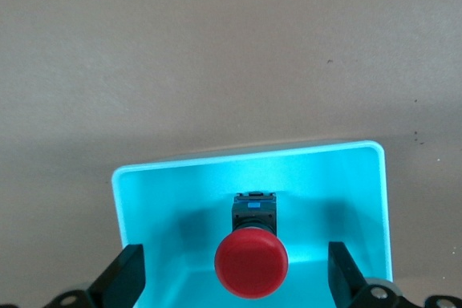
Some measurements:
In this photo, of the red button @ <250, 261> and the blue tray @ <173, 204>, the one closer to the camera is the red button.
